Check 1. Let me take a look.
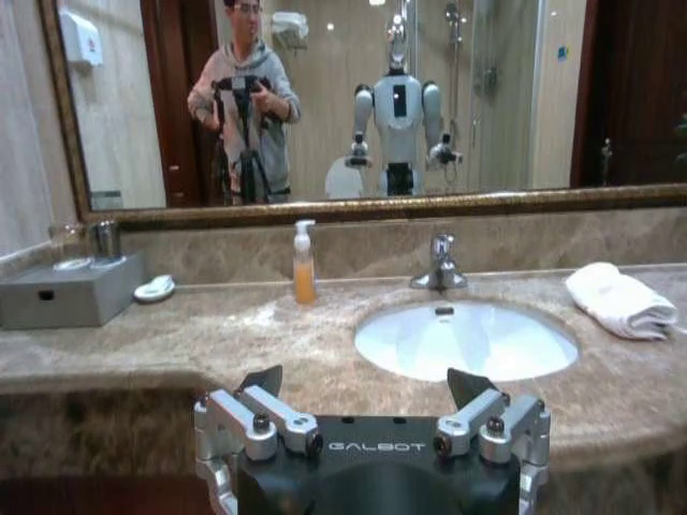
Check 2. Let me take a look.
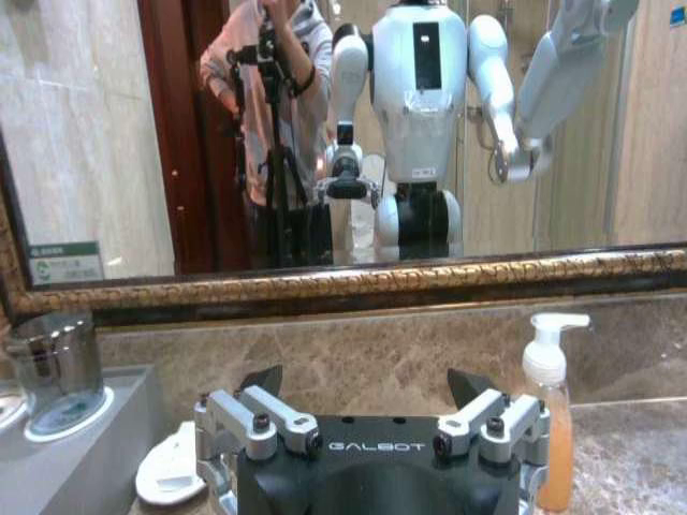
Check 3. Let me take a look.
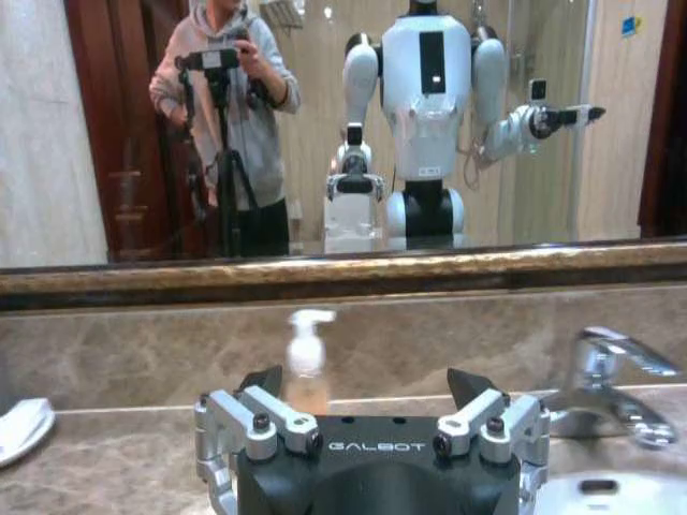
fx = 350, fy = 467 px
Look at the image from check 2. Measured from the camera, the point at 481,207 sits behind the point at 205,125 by 0.90 metres.
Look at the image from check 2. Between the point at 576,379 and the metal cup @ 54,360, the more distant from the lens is the point at 576,379.
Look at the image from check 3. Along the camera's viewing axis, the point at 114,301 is 0.41 metres out.
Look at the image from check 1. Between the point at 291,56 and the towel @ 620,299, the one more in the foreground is the towel @ 620,299.
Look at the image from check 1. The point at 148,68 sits 1.17 metres from the camera.
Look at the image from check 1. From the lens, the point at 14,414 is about 0.60 metres away.
